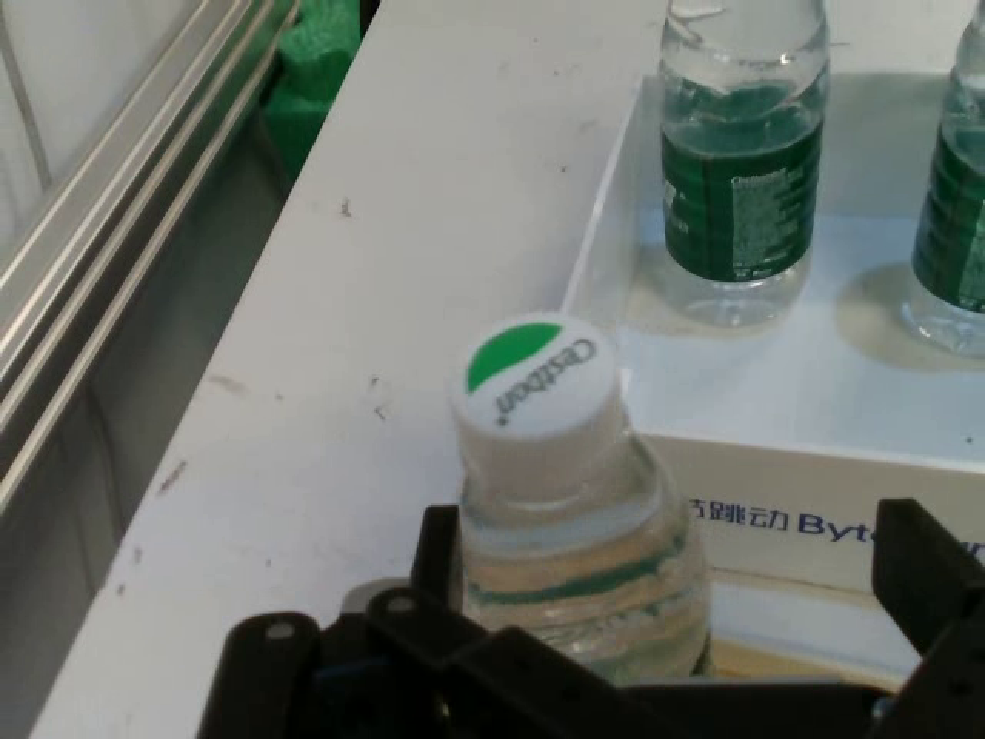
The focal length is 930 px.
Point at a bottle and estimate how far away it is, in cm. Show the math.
Position in the image: (744, 62)
Opposite edges: (664, 163), (818, 163)
Span in the image = 818 - 664 = 154 px
Actual span ≈ 5.6 cm
Depth = focal length · actual span / span in the image = 930 · 5.6 / 154 = 33.8 cm
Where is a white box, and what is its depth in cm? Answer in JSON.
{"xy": [819, 414], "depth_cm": 37.6}
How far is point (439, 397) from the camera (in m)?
0.424
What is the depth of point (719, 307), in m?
0.399
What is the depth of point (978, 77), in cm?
29.8
